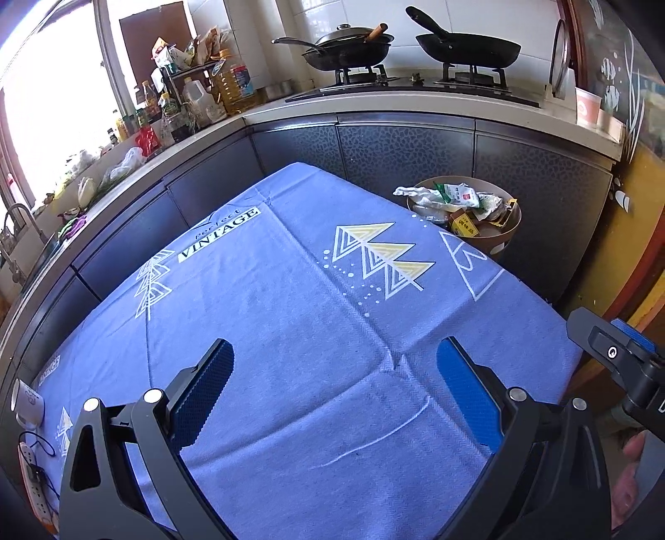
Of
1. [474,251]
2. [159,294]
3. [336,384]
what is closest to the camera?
[336,384]

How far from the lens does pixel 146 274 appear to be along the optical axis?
39.0cm

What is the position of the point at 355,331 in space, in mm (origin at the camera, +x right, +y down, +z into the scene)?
(20, 56, 241)

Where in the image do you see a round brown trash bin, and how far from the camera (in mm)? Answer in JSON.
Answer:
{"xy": [499, 239], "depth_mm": 326}

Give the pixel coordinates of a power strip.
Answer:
(35, 486)

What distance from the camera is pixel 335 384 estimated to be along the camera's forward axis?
0.21 metres

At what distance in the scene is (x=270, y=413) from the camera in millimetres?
201

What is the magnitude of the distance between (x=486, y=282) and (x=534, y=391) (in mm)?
125

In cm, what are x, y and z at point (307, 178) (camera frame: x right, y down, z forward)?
(-5.1, -17.6, 45.6)

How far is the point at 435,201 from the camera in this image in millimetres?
383

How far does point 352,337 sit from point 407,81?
801 mm

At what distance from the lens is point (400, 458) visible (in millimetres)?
158

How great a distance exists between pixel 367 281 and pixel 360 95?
50.5 centimetres

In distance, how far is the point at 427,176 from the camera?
23.49 inches

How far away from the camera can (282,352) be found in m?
0.24

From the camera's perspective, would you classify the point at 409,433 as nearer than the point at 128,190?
Yes

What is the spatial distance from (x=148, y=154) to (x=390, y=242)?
1108mm

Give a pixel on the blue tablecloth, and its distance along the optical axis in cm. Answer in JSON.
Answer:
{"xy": [291, 316], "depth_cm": 26.6}

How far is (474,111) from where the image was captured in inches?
15.59

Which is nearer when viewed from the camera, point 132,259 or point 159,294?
point 159,294
